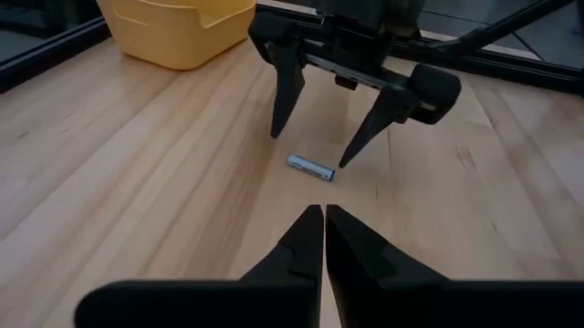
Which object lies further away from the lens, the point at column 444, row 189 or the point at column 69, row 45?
The point at column 69, row 45
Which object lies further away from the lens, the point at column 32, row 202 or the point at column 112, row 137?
The point at column 112, row 137
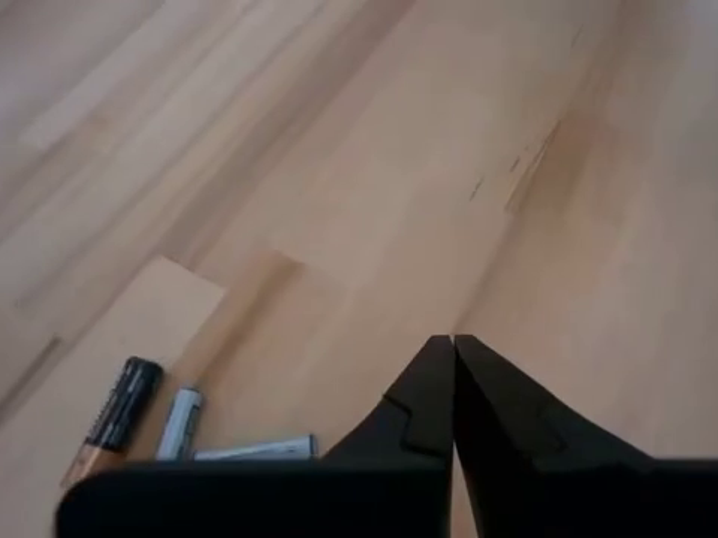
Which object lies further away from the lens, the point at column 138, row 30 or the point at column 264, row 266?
The point at column 138, row 30
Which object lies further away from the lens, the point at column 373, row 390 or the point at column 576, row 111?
The point at column 576, row 111
